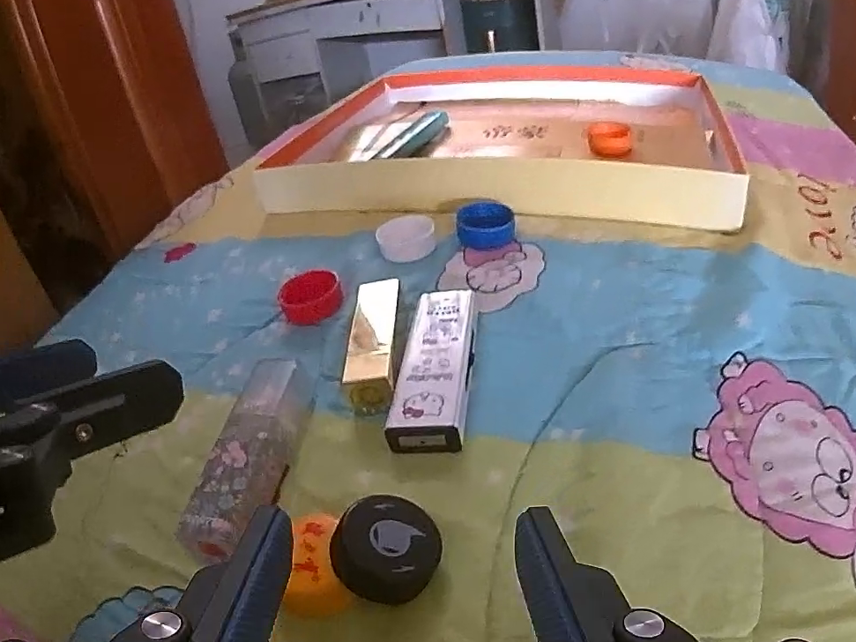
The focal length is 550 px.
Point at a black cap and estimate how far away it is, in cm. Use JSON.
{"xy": [385, 551], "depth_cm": 13.8}
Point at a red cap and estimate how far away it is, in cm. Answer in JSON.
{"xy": [312, 296], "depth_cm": 25.8}
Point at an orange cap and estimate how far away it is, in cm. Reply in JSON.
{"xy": [312, 591], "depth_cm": 14.0}
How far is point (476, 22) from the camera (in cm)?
156.8
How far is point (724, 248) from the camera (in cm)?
23.1
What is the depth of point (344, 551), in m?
0.139
